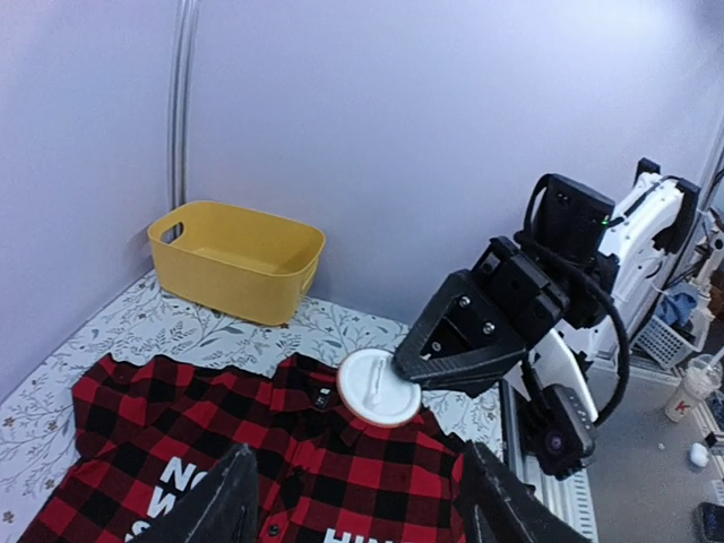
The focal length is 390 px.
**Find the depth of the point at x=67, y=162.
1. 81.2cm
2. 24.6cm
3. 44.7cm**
3.

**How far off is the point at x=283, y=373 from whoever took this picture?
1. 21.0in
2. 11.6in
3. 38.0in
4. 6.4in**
1.

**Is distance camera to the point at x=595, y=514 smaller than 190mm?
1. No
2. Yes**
1.

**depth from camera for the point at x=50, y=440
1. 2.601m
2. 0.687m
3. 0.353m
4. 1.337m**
3.

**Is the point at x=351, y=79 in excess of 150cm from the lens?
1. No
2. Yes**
1.

